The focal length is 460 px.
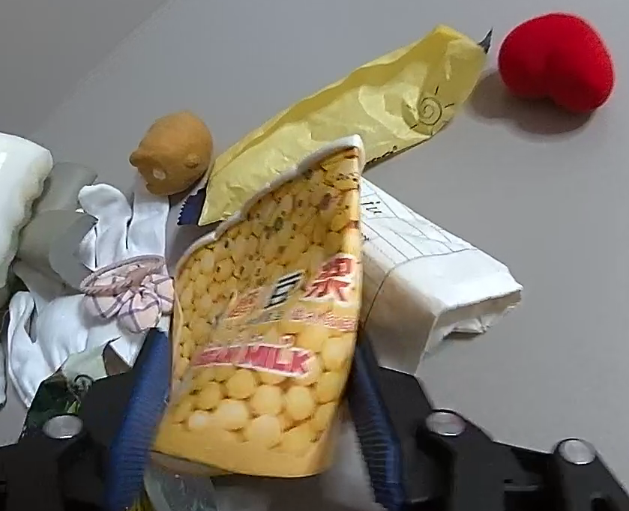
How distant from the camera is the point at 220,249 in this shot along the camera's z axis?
158mm

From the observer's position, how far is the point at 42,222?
0.195m

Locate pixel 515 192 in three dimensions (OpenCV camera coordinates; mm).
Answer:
(72, -21, 153)

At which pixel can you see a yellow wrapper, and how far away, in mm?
[365, 102], 175 mm

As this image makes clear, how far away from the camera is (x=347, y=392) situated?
0.104 meters

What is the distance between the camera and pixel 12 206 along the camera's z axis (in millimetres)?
180

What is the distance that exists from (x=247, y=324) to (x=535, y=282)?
0.091 meters

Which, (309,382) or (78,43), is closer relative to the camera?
(309,382)

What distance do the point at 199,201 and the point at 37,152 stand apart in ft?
0.305

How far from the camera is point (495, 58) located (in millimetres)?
184

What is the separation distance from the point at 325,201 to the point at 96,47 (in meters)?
0.340

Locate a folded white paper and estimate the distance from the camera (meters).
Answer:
[432,274], 0.116 meters

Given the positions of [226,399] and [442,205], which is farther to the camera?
[442,205]

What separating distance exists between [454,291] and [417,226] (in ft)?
0.132

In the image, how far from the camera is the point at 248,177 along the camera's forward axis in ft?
0.571

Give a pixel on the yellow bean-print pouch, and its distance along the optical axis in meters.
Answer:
[268,289], 0.124 meters

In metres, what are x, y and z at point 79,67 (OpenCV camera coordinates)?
(-0.203, -0.165, 0.342)

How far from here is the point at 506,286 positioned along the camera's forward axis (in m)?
0.120

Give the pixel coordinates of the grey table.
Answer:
(627, 207)

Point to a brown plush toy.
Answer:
(178, 154)

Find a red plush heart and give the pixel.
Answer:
[556,61]

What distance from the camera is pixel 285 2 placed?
273 mm

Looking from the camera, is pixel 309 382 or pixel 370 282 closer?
pixel 309 382
